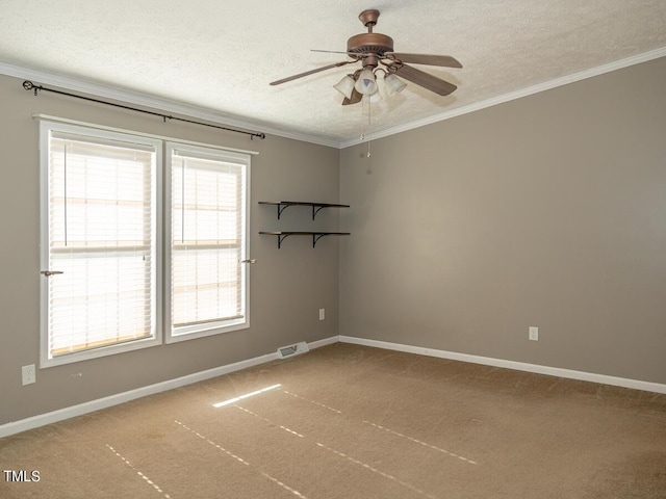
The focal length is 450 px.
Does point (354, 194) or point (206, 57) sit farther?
point (354, 194)

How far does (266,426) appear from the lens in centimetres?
306

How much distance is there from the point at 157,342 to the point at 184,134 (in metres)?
1.83

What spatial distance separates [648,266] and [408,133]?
2.59 m

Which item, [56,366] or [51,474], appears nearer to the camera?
[51,474]

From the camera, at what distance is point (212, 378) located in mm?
4117

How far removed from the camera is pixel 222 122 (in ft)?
14.0

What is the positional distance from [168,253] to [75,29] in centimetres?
182

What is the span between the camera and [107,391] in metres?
3.46

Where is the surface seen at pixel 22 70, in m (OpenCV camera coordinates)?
(-2.11, -1.22, 3.02)

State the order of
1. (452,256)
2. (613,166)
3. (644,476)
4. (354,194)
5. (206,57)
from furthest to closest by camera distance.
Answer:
(354,194)
(452,256)
(613,166)
(206,57)
(644,476)

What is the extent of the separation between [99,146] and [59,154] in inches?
11.4

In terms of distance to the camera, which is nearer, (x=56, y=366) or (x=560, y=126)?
(x=56, y=366)

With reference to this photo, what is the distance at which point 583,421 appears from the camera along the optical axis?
301cm

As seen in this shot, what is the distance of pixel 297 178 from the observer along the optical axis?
5012 millimetres

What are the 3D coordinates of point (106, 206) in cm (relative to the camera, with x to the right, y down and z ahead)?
(-176, -34, 347)

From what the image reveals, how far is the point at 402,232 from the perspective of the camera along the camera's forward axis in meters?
5.00

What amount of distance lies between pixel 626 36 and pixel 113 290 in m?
4.13

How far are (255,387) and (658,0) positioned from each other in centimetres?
386

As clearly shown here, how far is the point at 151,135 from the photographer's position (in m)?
3.72

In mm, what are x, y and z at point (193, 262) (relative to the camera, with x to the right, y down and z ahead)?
(-1275, 118, 4062)

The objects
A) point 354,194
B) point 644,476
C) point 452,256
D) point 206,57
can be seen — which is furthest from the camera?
point 354,194

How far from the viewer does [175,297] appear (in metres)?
3.94
